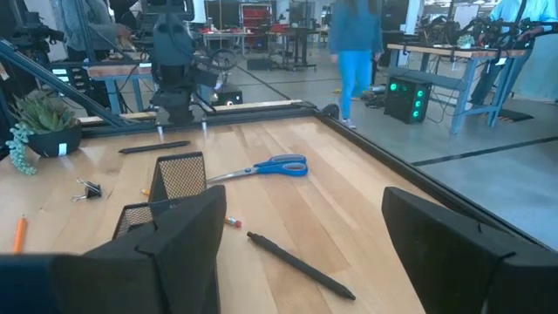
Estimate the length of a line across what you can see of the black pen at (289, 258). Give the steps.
Real size ≈ 14.7 cm
Opposite edges: (247, 233), (355, 299)
Size in the image = √((355 - 247)² + (299 - 233)²) = 127 px
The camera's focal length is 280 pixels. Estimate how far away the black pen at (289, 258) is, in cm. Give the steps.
Distance from the camera = focal length · real size / size in the image = 280 · 14.7 / 127 = 32.4 cm
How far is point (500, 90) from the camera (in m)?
3.172
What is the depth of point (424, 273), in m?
0.083
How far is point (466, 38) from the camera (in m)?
2.848
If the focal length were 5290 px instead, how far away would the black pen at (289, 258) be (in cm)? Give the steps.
Distance from the camera = focal length · real size / size in the image = 5290 · 14.7 / 127 = 612.3 cm
